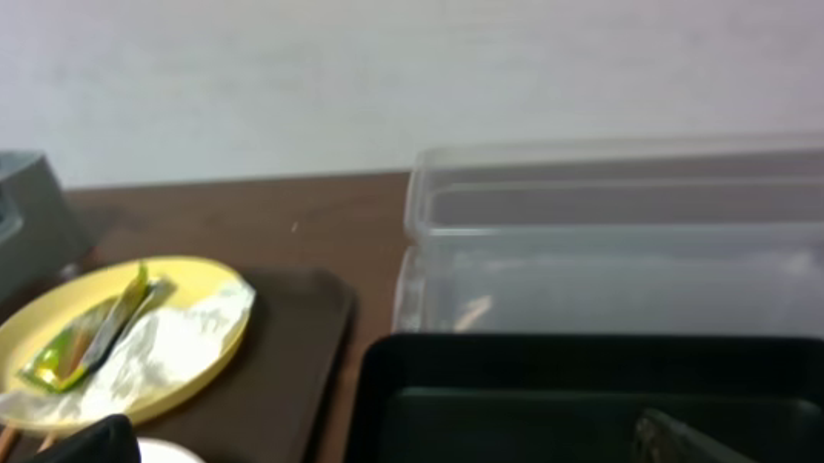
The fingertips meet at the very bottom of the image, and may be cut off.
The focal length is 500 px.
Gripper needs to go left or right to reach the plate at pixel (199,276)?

left

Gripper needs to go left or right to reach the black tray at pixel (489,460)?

right

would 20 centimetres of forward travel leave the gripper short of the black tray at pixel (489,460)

no

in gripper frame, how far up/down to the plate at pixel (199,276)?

down by 10.2 centimetres

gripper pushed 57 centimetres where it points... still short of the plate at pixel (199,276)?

no

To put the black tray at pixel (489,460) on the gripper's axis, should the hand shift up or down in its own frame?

down

